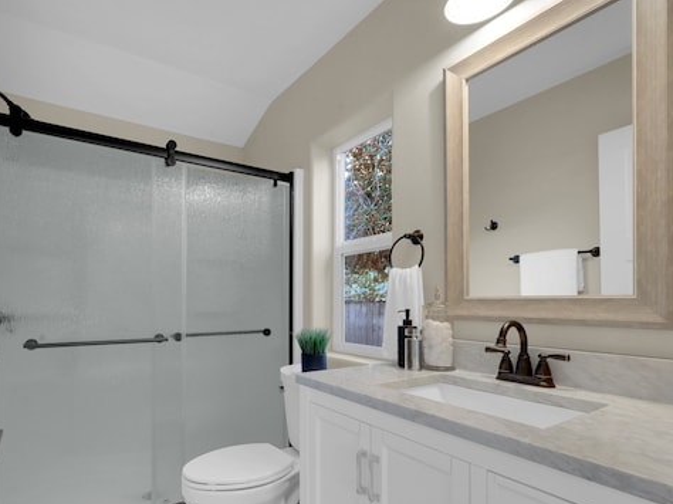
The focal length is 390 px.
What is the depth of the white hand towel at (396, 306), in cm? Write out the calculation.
Opposite edges: (401, 267), (394, 361)
True size ≈ 38.7 cm
Apparent size = √((401 - 394)² + (361 - 267)²) = 94 px
Distance from the camera = focal length · true size / apparent size = 390 · 38.7 / 94 = 160.6 cm
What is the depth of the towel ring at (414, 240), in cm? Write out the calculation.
Opposite edges: (418, 229), (419, 267)
True size ≈ 16.1 cm
Apparent size = √((419 - 418)² + (267 - 229)²) = 38 px
Distance from the camera = focal length · true size / apparent size = 390 · 16.1 / 38 = 165.2 cm
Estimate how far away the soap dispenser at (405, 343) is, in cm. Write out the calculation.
Opposite edges: (407, 308), (407, 368)
True size ≈ 22.9 cm
Apparent size = 368 - 308 = 60 px
Distance from the camera = focal length · true size / apparent size = 390 · 22.9 / 60 = 148.8 cm
